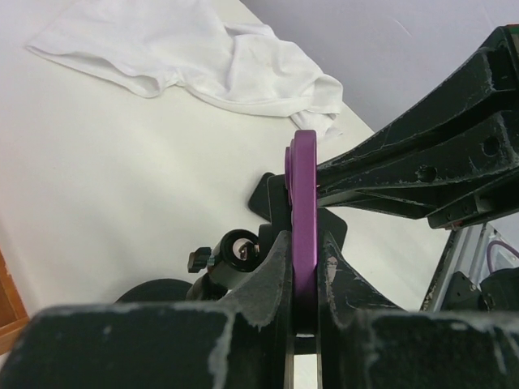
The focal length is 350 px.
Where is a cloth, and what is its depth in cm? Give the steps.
Pixel: (152, 44)
Endpoints: (55, 20), (341, 87)
Size in pixels = sqrt((341 - 55)^2 + (87 - 20)^2) = 294 px
Physical size: about 42.7 cm
Depth = focal length * physical size / size in pixels = 350 * 42.7 / 294 = 50.8 cm
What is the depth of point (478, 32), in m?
0.60
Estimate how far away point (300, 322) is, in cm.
9.5
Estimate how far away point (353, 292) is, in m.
0.08
